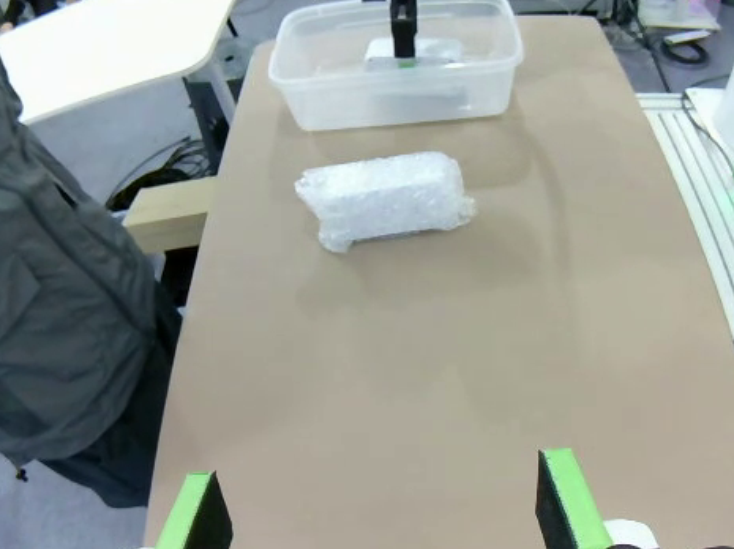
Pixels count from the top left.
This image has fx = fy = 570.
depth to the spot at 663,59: 87.2 inches
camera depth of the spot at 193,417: 21.9 inches
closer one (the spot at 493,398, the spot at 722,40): the spot at 493,398
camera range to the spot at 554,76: 31.1 inches
